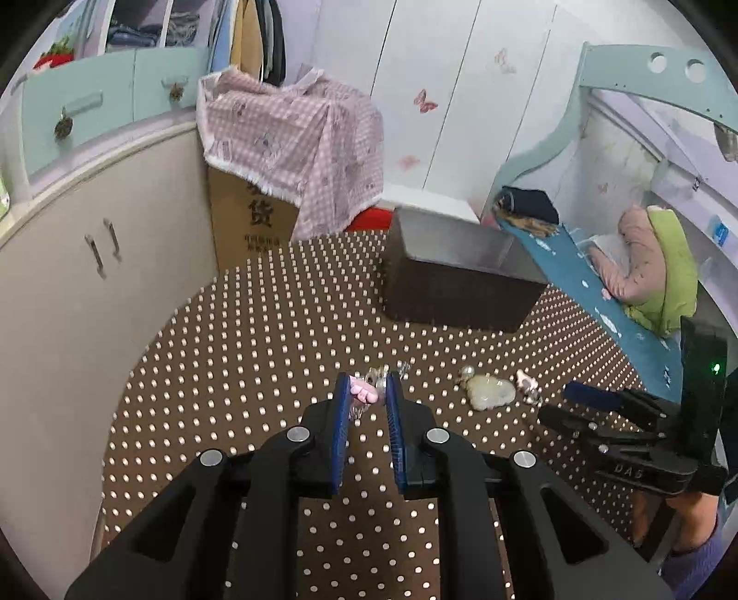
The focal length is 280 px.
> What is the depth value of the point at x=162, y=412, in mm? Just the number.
150
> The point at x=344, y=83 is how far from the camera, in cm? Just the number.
105.6
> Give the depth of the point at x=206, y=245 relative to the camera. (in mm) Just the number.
982
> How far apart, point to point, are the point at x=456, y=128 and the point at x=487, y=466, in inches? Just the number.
63.0
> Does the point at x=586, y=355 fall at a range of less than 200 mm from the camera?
nope
